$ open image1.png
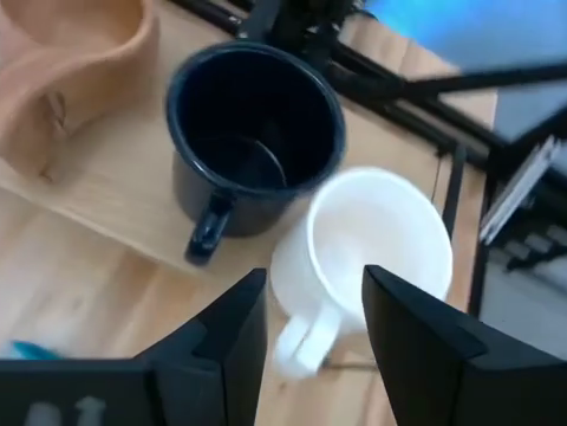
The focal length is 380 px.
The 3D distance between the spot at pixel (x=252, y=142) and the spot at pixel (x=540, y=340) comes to 179.9 cm.
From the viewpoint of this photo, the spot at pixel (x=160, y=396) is 3.5 cm away.
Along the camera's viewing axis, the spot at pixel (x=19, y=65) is 19.9 cm out.
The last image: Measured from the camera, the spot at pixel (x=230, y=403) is 6.1 cm away.
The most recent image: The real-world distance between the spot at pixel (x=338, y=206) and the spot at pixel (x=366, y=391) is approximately 28.4 cm.
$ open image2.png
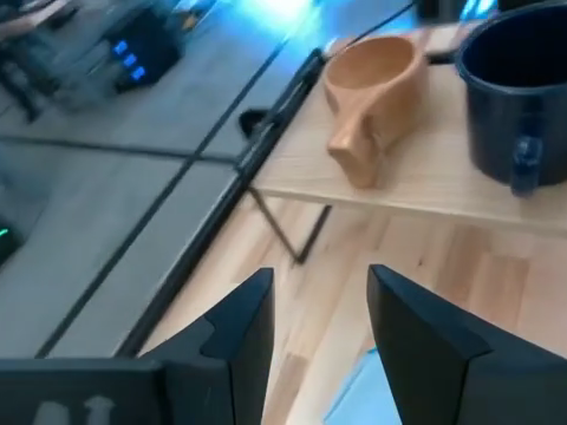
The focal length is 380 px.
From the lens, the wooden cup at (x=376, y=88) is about 31.5 cm away.
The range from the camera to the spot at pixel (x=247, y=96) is 246.9 cm.
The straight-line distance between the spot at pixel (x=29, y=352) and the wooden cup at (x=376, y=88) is 199.9 cm.
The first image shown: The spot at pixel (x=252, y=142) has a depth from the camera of 29.4 cm.
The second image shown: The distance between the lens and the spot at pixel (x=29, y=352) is 171.1 cm.
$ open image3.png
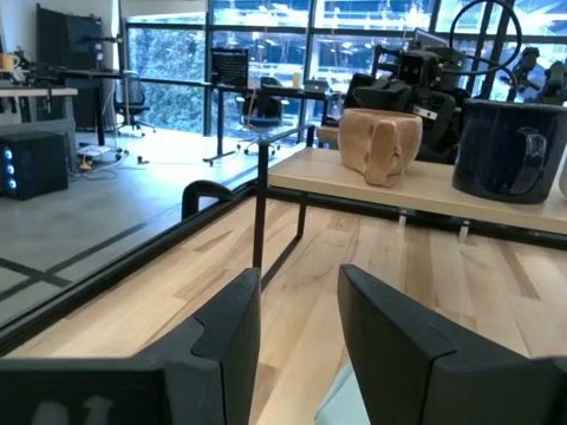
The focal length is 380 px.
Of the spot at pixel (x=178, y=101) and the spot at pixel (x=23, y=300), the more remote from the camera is the spot at pixel (x=178, y=101).
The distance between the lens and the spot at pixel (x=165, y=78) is 460.5 cm.
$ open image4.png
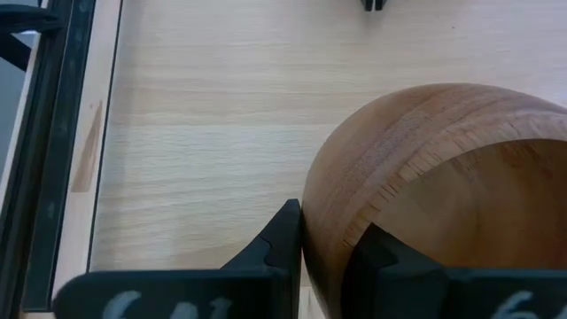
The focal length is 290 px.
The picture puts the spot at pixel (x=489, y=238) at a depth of 12.0 cm.
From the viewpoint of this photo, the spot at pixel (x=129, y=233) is 14.9 cm away.
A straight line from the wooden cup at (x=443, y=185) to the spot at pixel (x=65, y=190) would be 16.4 cm long.
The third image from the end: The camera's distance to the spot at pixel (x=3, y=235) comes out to 233.1 cm.
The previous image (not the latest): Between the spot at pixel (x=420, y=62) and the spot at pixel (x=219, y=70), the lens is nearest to the spot at pixel (x=420, y=62).
